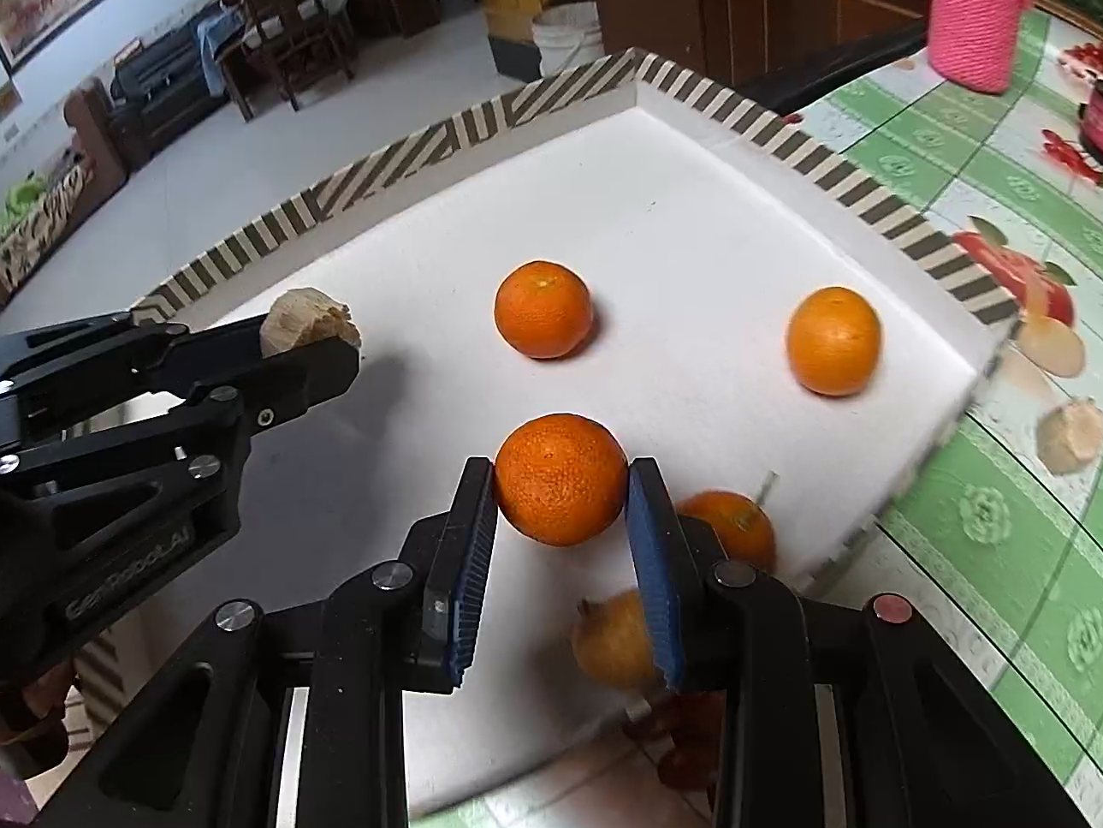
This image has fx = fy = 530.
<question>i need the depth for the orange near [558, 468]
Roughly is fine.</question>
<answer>11 cm</answer>
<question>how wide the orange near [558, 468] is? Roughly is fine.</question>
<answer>3 cm</answer>
